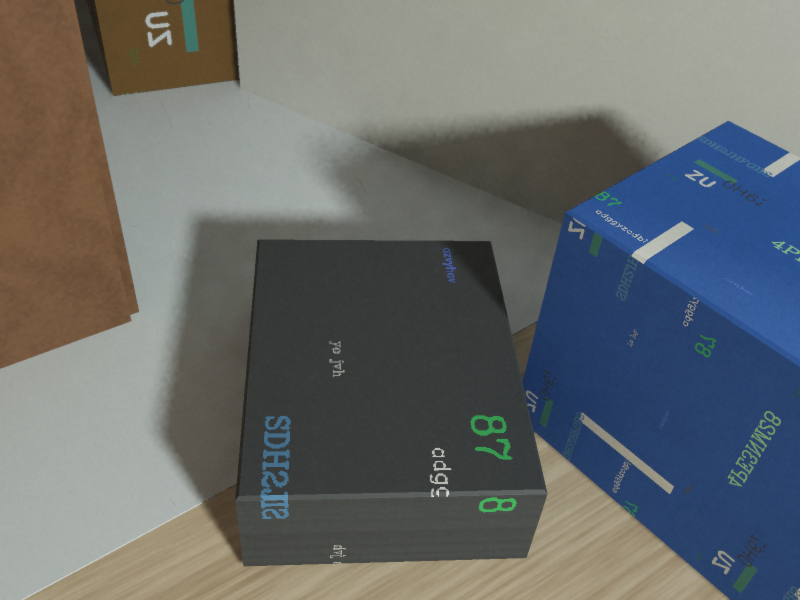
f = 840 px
- Is it the surface at x=137, y=264 or the box @ x=383, y=408 that's farther from the camera?
- the surface at x=137, y=264
- How much farther off is the surface at x=626, y=90 than the surface at x=704, y=147? Round it. Say it as you would aloud.
- five centimetres
- Which object has the greater depth, the surface at x=660, y=141 or the surface at x=160, y=598?
- the surface at x=660, y=141
- Which lies at the greater depth: the surface at x=427, y=329 or the surface at x=513, y=320?
- the surface at x=513, y=320
